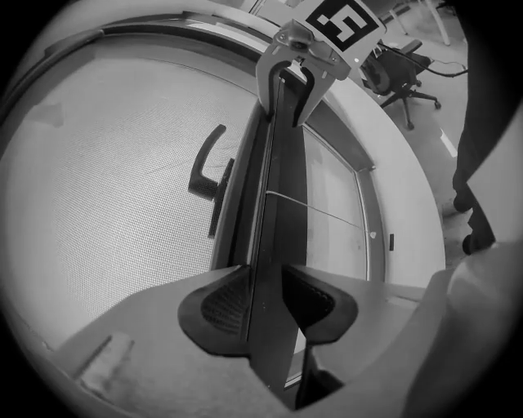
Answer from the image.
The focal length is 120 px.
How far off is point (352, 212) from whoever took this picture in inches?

approx. 19.1 in

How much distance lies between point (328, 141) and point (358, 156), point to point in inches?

approx. 7.9 in

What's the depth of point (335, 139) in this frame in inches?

approx. 17.5 in

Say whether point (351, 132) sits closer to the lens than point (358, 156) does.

yes

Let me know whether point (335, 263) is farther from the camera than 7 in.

yes

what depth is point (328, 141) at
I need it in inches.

approx. 18.0 in

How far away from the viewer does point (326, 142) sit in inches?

approx. 18.2 in

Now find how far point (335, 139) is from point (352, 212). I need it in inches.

approx. 13.0 in

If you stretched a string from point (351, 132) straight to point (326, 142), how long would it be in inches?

approx. 4.6 in

